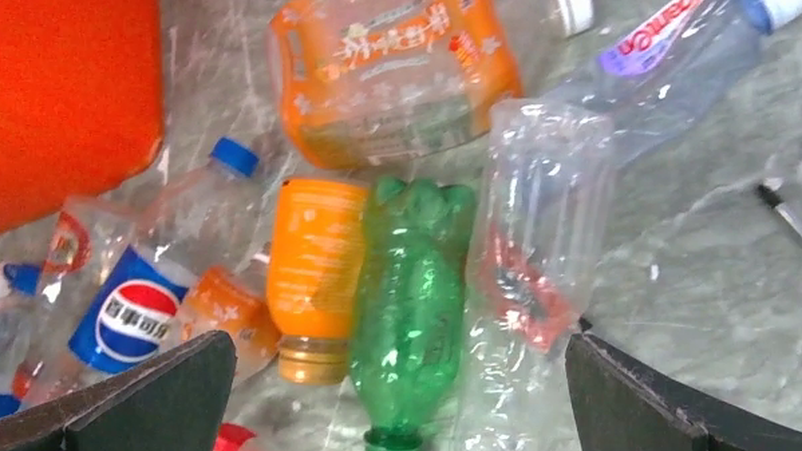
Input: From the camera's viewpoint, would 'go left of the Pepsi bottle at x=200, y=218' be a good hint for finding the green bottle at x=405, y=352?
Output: No.
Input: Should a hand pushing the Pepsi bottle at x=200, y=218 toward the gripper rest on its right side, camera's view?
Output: No.
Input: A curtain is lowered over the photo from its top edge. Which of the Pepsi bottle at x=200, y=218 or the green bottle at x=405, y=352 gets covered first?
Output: The Pepsi bottle.
